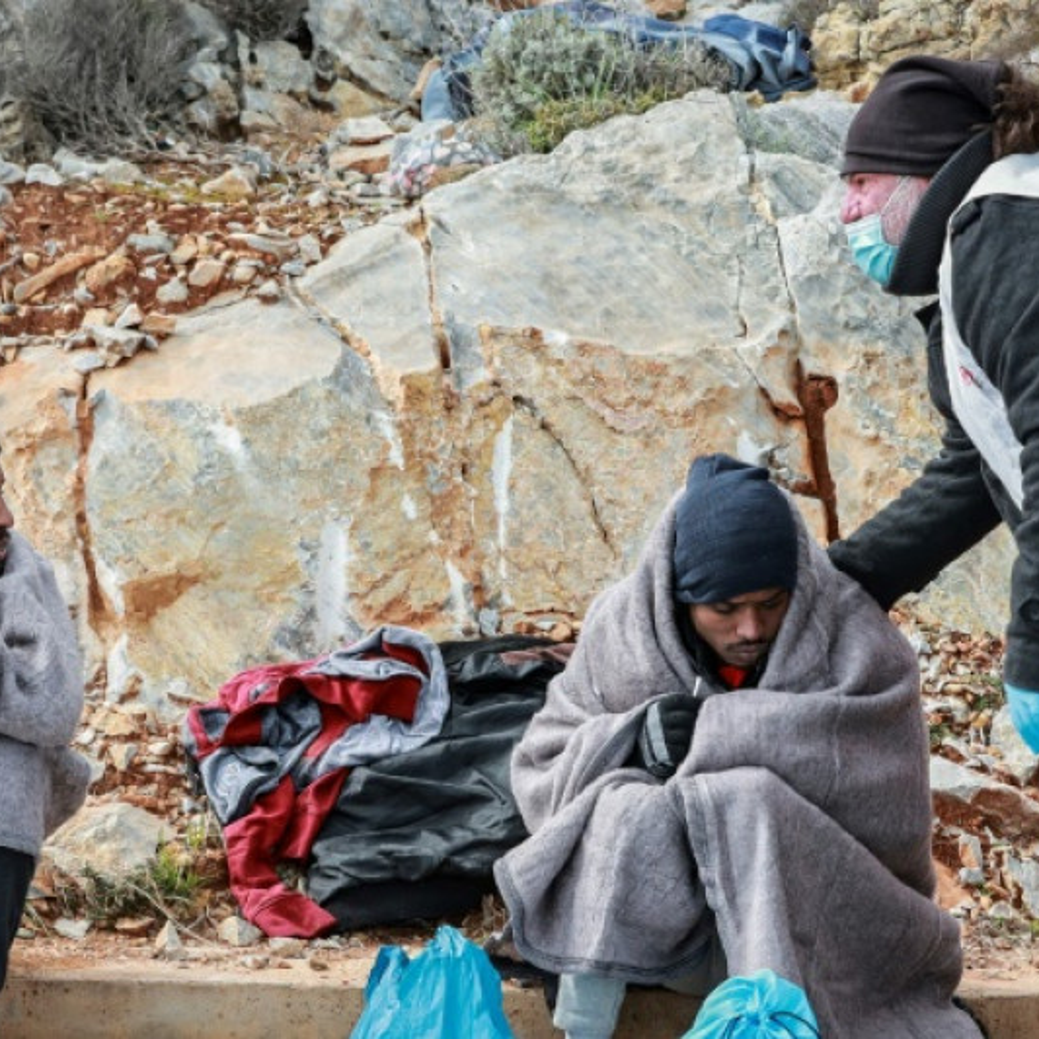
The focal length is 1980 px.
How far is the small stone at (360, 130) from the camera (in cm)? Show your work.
Edges: (332, 135), (392, 126)
True size ~ 22.4 cm
Apparent size = sqrt((392 - 332)**2 + (135 - 126)**2) = 61 px
Distance from the camera = focal length * true size / apparent size = 1980 * 22.4 / 61 = 727.1 cm
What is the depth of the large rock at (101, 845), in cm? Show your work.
Edges: (48, 840), (169, 840)
True size ~ 26.4 cm
Apparent size = 169 - 48 = 121 px
Distance from the camera = focal length * true size / apparent size = 1980 * 26.4 / 121 = 432.0 cm
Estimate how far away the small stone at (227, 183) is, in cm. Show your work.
Edges: (199, 189), (254, 179)
True size ~ 18.7 cm
Apparent size = sqrt((254 - 199)**2 + (189 - 179)**2) = 56 px
Distance from the camera = focal length * true size / apparent size = 1980 * 18.7 / 56 = 661.2 cm
